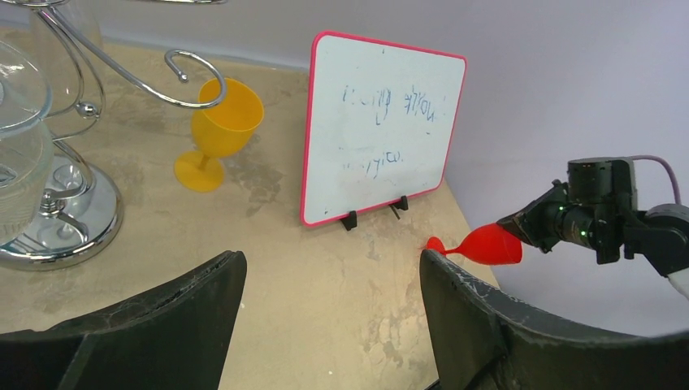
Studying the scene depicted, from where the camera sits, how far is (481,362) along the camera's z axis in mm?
81

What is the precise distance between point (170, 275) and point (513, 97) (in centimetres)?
80.4

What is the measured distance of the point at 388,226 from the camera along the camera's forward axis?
735mm

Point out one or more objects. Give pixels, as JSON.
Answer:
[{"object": "yellow glass", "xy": [219, 130]}]

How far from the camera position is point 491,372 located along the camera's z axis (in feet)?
0.248

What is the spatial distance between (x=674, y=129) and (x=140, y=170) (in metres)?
0.902

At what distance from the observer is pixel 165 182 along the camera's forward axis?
51.0 centimetres

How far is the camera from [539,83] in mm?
782

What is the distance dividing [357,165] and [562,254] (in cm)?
53.3

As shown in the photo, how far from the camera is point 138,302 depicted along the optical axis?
0.282 ft

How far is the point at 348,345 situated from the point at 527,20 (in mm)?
793

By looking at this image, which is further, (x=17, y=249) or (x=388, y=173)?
(x=388, y=173)

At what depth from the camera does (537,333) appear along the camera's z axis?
0.208ft

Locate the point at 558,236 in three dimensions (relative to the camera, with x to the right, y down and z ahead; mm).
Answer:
(305, 56, 506)

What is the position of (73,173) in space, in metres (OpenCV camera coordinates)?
(-0.343, -0.031, 0.429)

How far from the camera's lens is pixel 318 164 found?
1.791 feet

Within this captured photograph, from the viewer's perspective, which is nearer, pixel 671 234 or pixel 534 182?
pixel 671 234

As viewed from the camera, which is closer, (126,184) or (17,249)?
(17,249)
